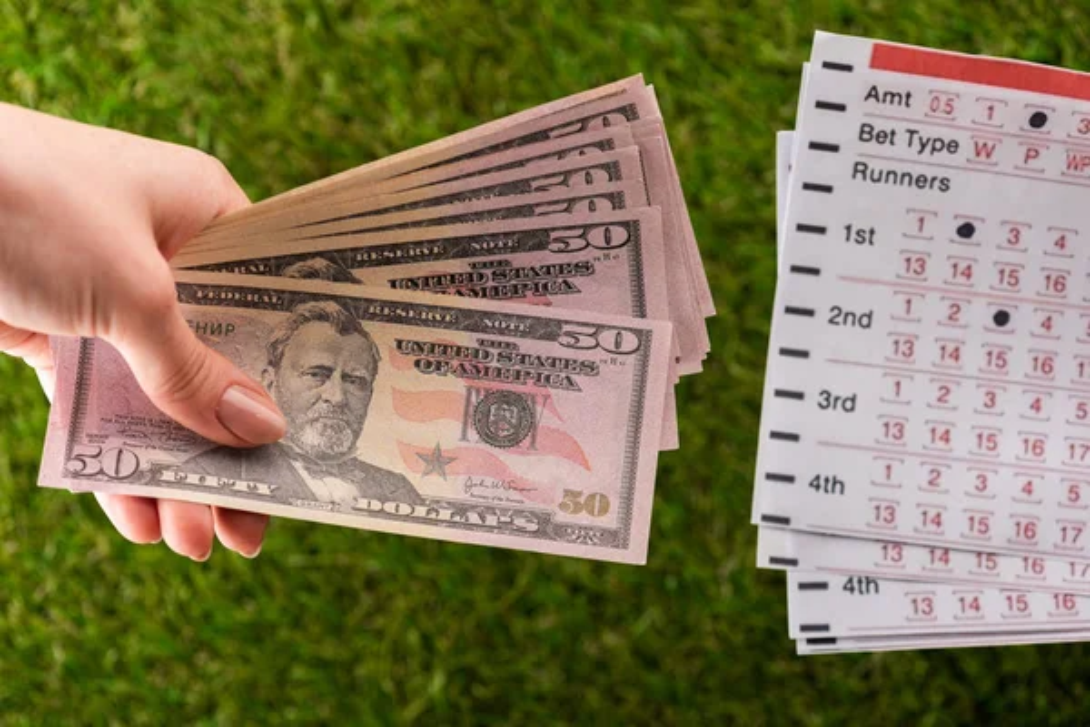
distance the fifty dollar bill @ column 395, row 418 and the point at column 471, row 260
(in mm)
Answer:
In the real scene, the fifty dollar bill @ column 395, row 418 and the point at column 471, row 260 are separated by 45 millimetres, point to point.
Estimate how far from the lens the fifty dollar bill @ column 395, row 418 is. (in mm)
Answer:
The depth of the fifty dollar bill @ column 395, row 418 is 424 millimetres.
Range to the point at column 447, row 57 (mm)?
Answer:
From the lens, the point at column 447, row 57 is about 532 millimetres away.
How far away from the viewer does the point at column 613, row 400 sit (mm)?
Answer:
The depth of the point at column 613, row 400 is 423 millimetres.
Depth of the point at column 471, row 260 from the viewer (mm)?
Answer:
The point at column 471, row 260 has a depth from the camera of 422 millimetres.
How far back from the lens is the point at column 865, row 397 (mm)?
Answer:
The point at column 865, row 397 is at a depth of 417 millimetres.
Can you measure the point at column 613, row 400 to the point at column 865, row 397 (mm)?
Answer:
Going straight from the point at column 613, row 400 to the point at column 865, row 397 covers 64 millimetres.
